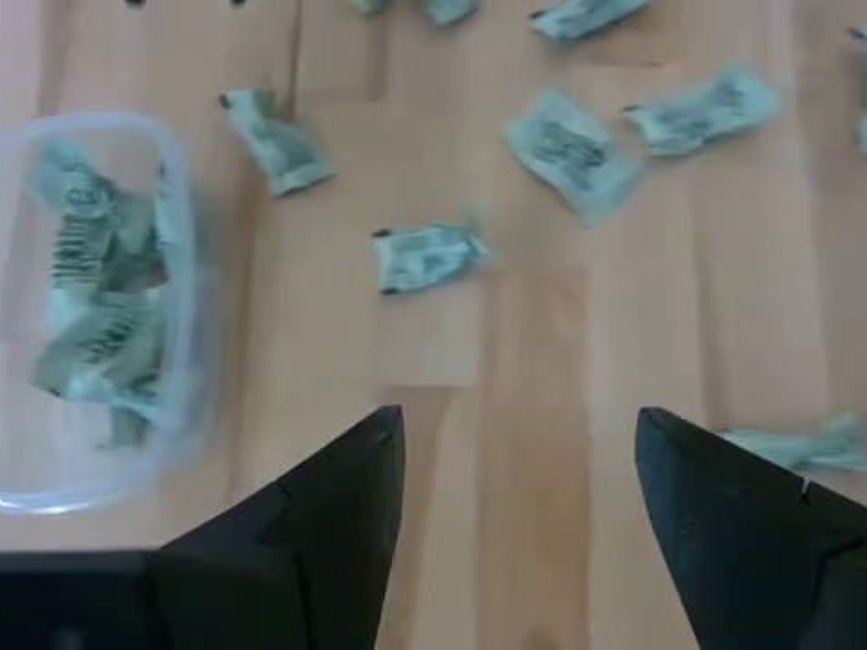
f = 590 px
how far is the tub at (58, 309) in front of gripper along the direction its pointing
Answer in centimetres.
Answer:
11.3
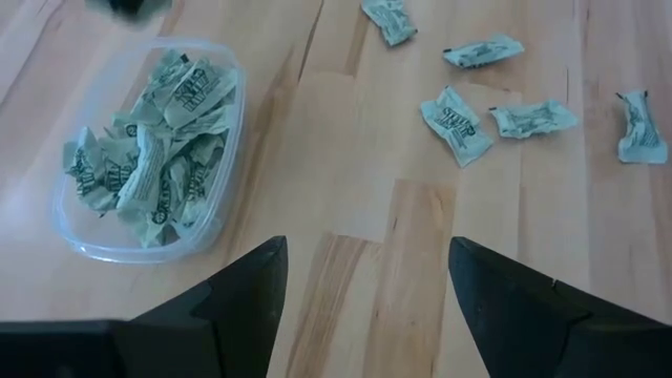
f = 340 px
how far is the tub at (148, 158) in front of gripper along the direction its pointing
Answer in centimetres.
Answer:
8.8
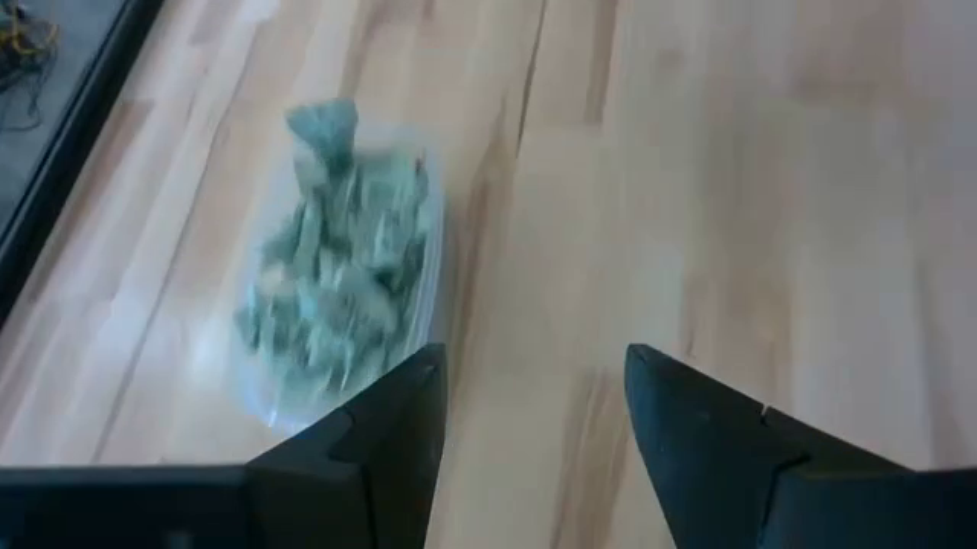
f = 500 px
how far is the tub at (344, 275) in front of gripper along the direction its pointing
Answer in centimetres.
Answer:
10.3
